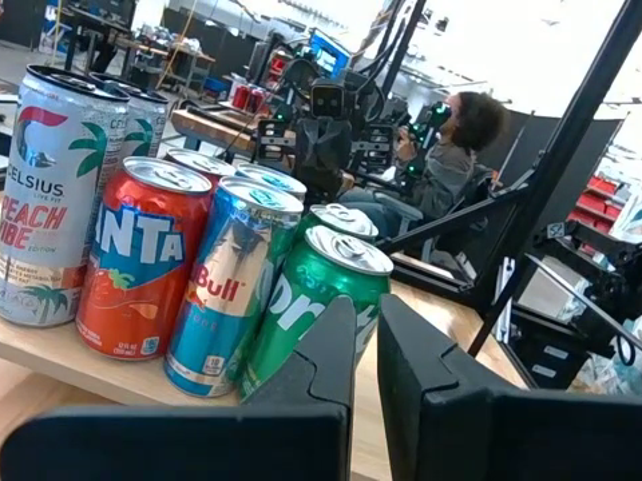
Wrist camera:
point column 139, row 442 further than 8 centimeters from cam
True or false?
false
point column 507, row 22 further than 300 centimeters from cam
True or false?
true
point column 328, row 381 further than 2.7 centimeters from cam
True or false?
true
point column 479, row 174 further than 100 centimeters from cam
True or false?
true
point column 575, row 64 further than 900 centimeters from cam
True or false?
false
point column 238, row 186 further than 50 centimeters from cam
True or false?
false
